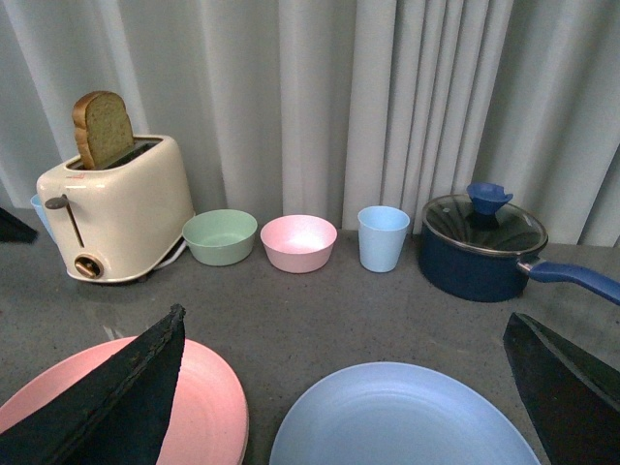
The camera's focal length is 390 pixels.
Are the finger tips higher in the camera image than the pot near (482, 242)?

no

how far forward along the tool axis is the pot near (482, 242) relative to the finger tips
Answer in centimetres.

about 35.0 cm

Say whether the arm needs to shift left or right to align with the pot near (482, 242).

right

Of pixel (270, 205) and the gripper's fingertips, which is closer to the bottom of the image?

the gripper's fingertips

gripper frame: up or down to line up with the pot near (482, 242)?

down

